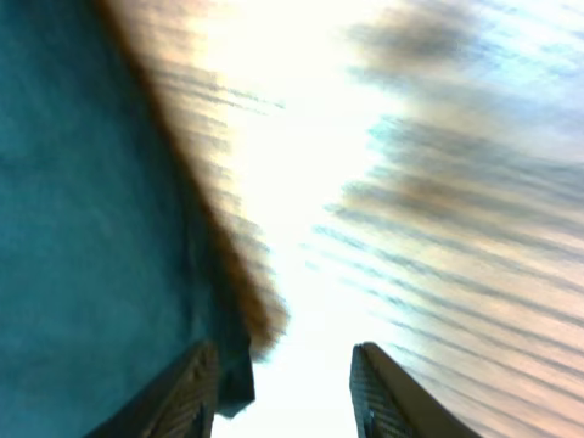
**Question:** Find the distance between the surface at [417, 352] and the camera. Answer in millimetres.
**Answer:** The surface at [417, 352] sits about 134 millimetres away.

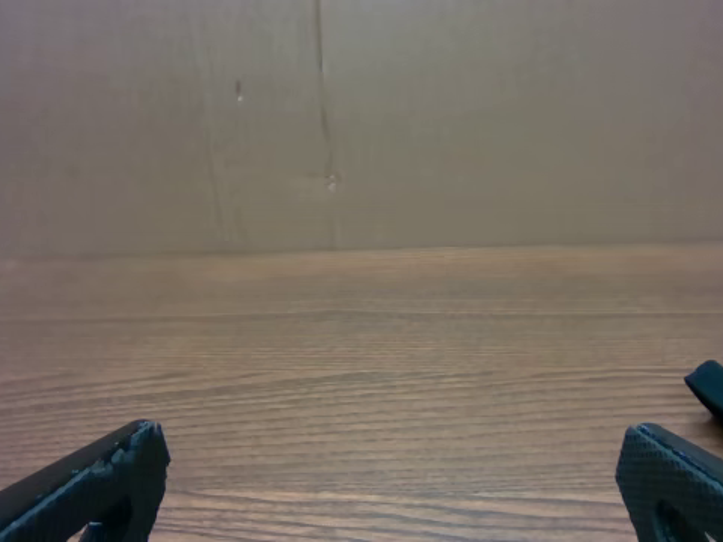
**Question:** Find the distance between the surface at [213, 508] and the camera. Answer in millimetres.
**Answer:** The surface at [213, 508] sits about 306 millimetres away.

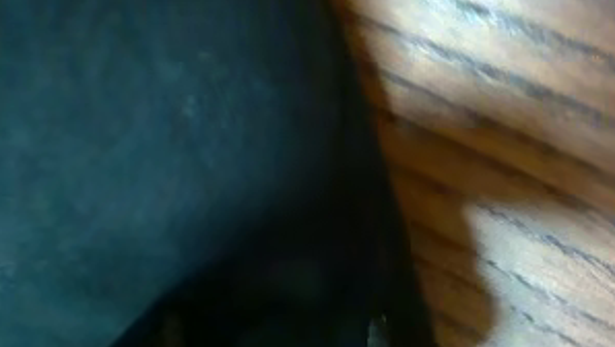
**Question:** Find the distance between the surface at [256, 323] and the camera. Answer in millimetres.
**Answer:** The surface at [256, 323] sits about 123 millimetres away.

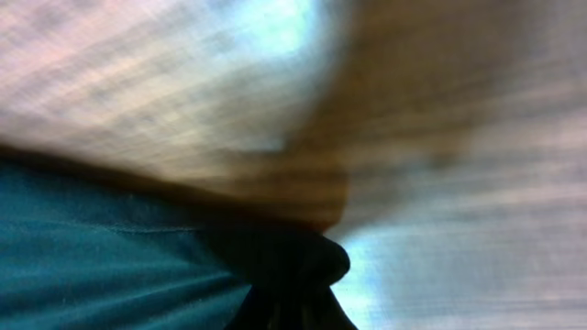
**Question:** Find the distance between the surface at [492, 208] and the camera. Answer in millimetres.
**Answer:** The surface at [492, 208] sits about 78 millimetres away.

